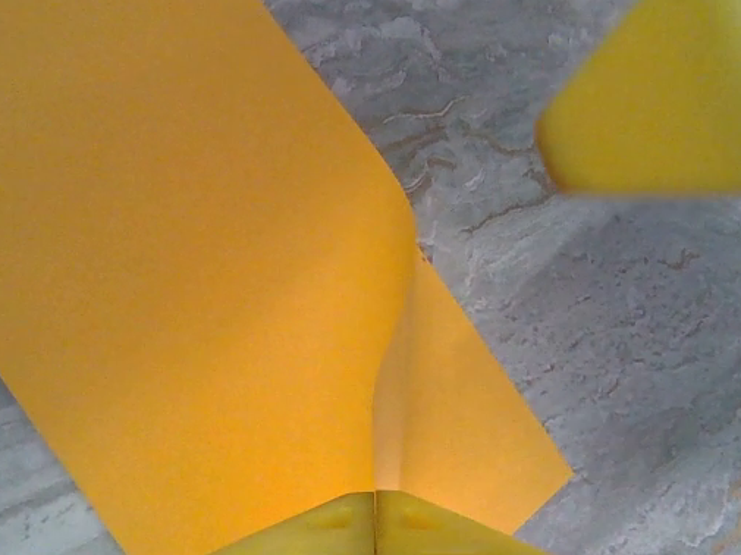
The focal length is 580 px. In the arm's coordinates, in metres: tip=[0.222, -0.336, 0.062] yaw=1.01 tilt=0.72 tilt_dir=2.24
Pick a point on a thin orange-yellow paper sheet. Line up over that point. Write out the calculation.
Thin orange-yellow paper sheet: at (169, 238)
Where the gripper would land: (318, 499)
Error right in the picture ~ -0.037 m
Error up in the picture ~ 0.061 m
Picture right, in the arm's axes = (cos(yaw), sin(yaw)) = (cos(1.01), sin(1.01)) = (0.532, 0.847)
Picture up, in the arm's axes = (-sin(yaw), cos(yaw)) = (-0.847, 0.532)
Move = error right * picture right + error up * picture up = -0.037 * (0.532, 0.847) + 0.061 * (-0.847, 0.532) = (-0.071, 0.001) m
Goal = tip + move = (0.222, -0.336) + (-0.071, 0.001) = (0.151, -0.335) m
Length of the move = sqrt((-0.071)**2 + 0.001**2) = 0.071 m
Lined up to begin with (within 0.02 m)? 0.071 >= 0.02, so no
